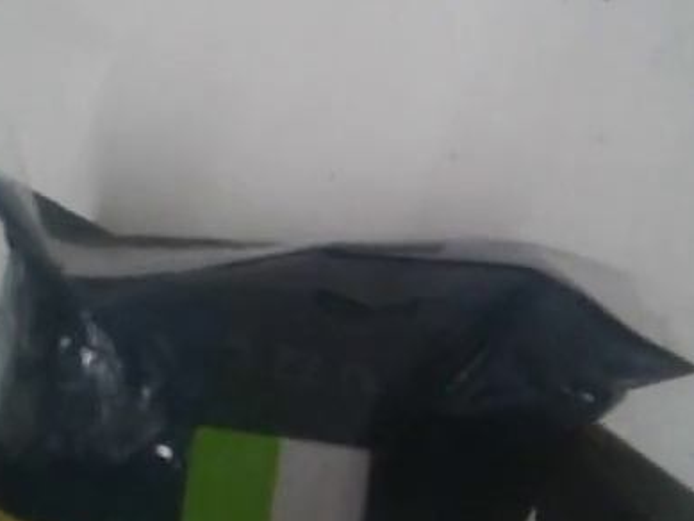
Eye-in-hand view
Query: What's the 3D distance the spot at pixel (366, 298) to the spot at pixel (454, 327) in inches? Return JSON.
Result: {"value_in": 0.5}
Query: What's the 3D distance the spot at pixel (132, 2) to the spot at pixel (575, 252) in inches? Return JSON.
Result: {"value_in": 3.0}
Query: What's the 3D distance the spot at pixel (134, 170) to the spot at pixel (393, 436) in inches? Return JSON.
Result: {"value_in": 2.2}
Query: Estimate the camera's range to the spot at pixel (393, 436). Measure in inches. Return JSON.
Result: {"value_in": 3.9}
Query: please estimate depth for the spot at pixel (454, 327)
Measure in inches. Return JSON.
Result: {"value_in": 4.1}
Query: Please compare the spot at pixel (366, 298) and the spot at pixel (132, 2) and say which is nearer to the camera. Return JSON.
Result: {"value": "spot at pixel (366, 298)"}
Query: The spot at pixel (345, 400) is how far from the camera in inches? Return JSON.
Result: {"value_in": 3.7}
